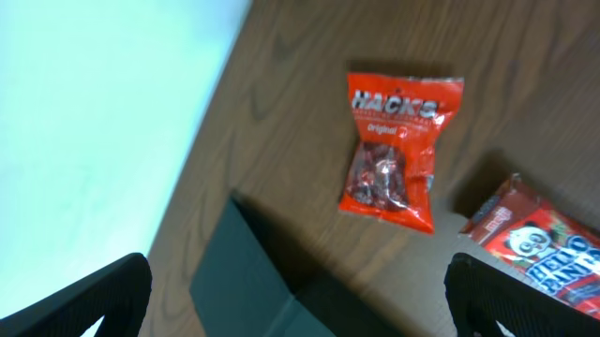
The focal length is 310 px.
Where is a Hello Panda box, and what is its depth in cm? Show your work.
Position in the image: (536, 239)
Opposite edges: (529, 276), (571, 219)
Size in the image = sqrt((571 - 529)^2 + (276 - 219)^2) = 71 px
Real size ≈ 5.7 cm
Distance = focal length * real size / size in the image = 310 * 5.7 / 71 = 24.9 cm
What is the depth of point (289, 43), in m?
0.390
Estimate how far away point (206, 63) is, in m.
0.439
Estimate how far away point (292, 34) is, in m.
0.386
